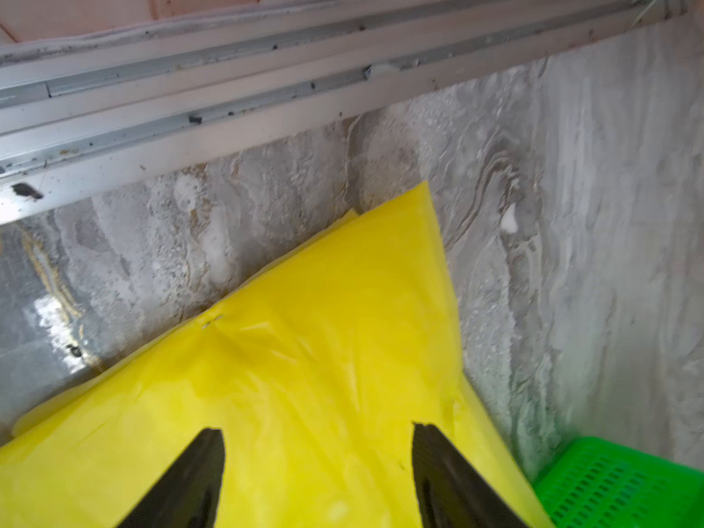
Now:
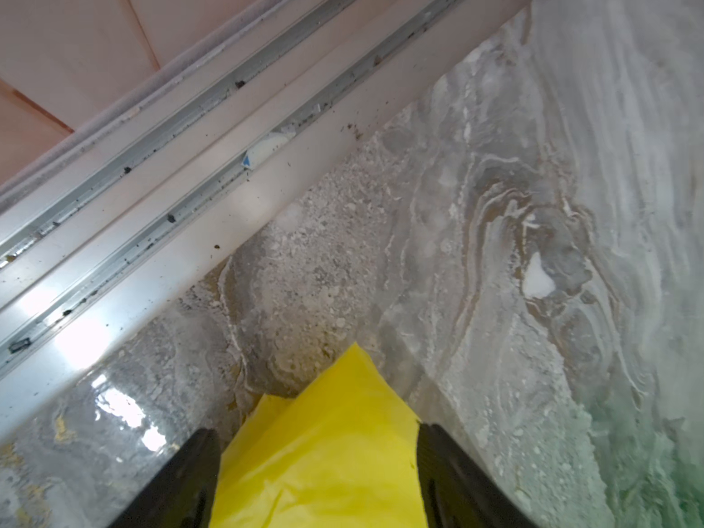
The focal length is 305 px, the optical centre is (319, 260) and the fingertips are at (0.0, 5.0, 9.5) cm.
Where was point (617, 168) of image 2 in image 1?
[565, 177]
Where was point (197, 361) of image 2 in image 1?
[322, 169]
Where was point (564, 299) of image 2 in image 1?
[519, 240]
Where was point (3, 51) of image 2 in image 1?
out of view
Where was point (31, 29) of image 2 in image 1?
out of view
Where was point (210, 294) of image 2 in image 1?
[342, 131]
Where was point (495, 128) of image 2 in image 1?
[512, 118]
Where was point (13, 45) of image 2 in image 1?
out of view
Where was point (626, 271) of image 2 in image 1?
[554, 241]
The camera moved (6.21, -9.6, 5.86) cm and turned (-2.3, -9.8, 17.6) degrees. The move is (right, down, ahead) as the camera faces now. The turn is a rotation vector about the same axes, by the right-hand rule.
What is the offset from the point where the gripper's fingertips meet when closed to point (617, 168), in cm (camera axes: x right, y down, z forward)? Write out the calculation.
Match in image 1: (565, 177)
Lens distortion: small
Corrected for the turn = (565, 177) rotated by (2.3, 9.8, -17.6) degrees = (622, 55)
Disparity in y = 55 - 168 = -113 px
Pixels from centre = 55 - 260 = -205 px
Depth = (focal length * move down - pixels from centre * move ahead) / disparity = (305 * (-9.6) - (-205) * 5.86) / (-113) = (-2928 - (-1201.3)) / (-113) = -1726.7 / (-113) = 15.3 cm
Right of the camera: about 15.0 cm
Down from the camera: about -4.4 cm
From the fingertips = (right, down, depth) - fingertips = (15.0, -4.4, 15.3) - (0.0, 5.0, 9.5) = (15.0, -9.4, 5.8) cm
Is that point where the fingertips would close? no
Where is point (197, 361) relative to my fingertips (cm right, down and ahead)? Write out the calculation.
Match in image 1: (322, 169)
Lens distortion: small
Corrected for the turn = (322, 169) rotated by (2.3, 9.8, -17.6) degrees = (344, 150)
Disparity in y = 150 - 361 = -211 px
Pixels from centre = 150 - 260 = -110 px
Depth = (focal length * move down - pixels from centre * move ahead) / disparity = (305 * (-9.6) - (-110) * 5.86) / (-211) = (-2928 - (-644.6)) / (-211) = -2283.4 / (-211) = 10.8 cm
Right of the camera: about -4.3 cm
Down from the camera: about 3.3 cm
From the fingertips = (right, down, depth) - fingertips = (-4.3, 3.3, 10.8) - (0.0, 5.0, 9.5) = (-4.3, -1.7, 1.3) cm
Is that point where the fingertips would close? no
